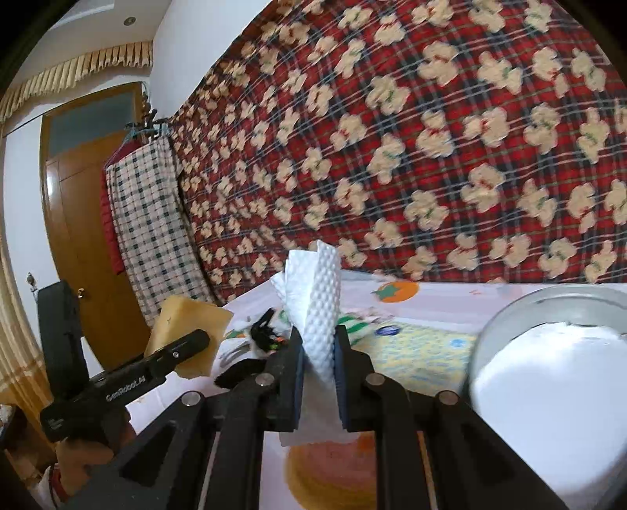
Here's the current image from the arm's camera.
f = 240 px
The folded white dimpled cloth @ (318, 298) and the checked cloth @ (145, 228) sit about 116.1 cm from each other.
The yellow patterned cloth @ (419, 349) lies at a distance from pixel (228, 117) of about 77.3 cm.
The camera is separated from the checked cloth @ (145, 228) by 91.5 cm.
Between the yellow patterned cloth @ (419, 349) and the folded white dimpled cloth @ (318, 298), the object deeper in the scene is the yellow patterned cloth.
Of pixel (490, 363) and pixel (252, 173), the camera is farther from pixel (252, 173).
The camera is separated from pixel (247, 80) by 48.2 cm.
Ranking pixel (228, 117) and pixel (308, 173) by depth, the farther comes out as pixel (228, 117).
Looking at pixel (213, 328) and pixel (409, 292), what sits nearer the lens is pixel (213, 328).
